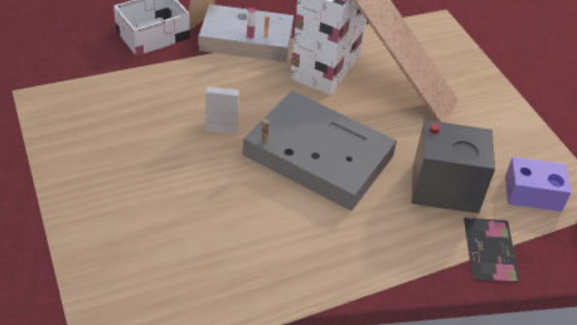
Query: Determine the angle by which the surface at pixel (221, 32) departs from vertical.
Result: 89°
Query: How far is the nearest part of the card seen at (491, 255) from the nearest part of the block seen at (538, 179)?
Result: 3 cm
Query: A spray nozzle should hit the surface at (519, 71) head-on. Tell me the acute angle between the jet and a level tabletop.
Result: 90°
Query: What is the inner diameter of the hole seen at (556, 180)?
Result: 2 cm
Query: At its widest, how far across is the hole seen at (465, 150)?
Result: 3 cm
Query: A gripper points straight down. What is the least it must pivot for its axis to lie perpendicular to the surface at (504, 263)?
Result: 0°
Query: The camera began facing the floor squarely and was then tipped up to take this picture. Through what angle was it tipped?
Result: 43°
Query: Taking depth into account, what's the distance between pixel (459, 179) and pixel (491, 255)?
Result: 9 cm
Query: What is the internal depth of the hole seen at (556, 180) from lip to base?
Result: 1 cm
